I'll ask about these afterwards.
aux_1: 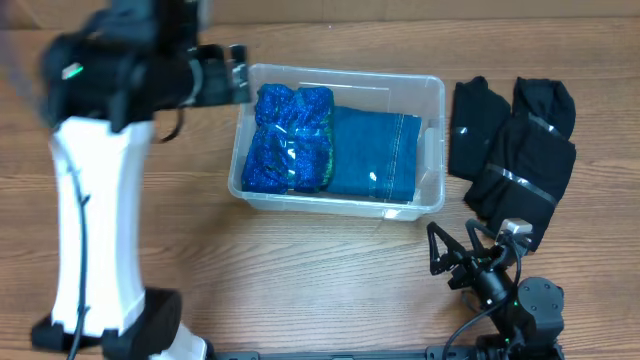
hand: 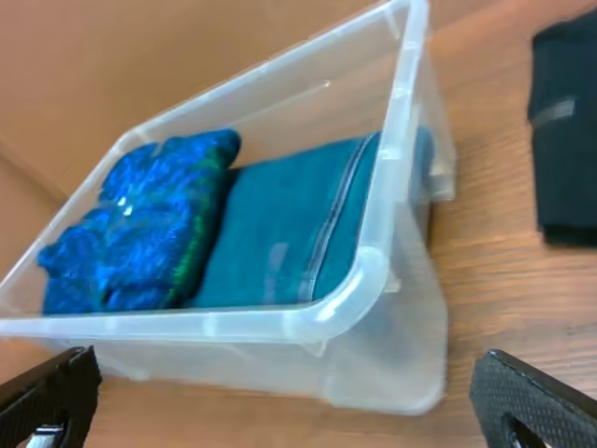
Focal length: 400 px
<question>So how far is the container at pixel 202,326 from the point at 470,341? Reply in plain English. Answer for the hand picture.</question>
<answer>Around 16.2 cm, point to point.</answer>
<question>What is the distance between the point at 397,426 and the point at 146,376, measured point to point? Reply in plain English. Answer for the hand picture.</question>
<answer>They're about 24.3 cm apart.</answer>
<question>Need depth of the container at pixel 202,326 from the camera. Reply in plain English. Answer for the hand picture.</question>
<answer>Depth: 18.1 cm.</answer>
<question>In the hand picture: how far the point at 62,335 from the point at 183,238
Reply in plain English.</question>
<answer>11.3 cm</answer>
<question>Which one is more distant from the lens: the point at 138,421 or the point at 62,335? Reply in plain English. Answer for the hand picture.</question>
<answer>The point at 138,421, I'd say.</answer>
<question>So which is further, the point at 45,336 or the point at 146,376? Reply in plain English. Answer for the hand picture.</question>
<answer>The point at 146,376 is more distant.</answer>
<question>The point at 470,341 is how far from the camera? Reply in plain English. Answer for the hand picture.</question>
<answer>I'd estimate 24.5 cm.</answer>
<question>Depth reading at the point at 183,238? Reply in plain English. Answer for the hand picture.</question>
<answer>About 33.0 cm from the camera.</answer>
